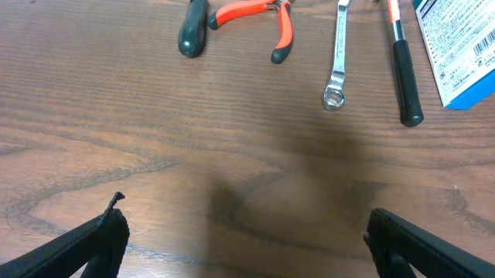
Query: Straight-line distance from the fingertips of the gripper to the hammer near x=403, y=69: greater than 0.5m? Return a boolean.
Result: false
Query: In this photo, with respect to the blue-white box near x=457, y=46, does the black-handled screwdriver near x=192, y=31 appear left or right?
Result: left
Query: Where is the blue-white box near x=457, y=46 relative to the wrench near x=336, y=53 in the image, left or right?
Result: right
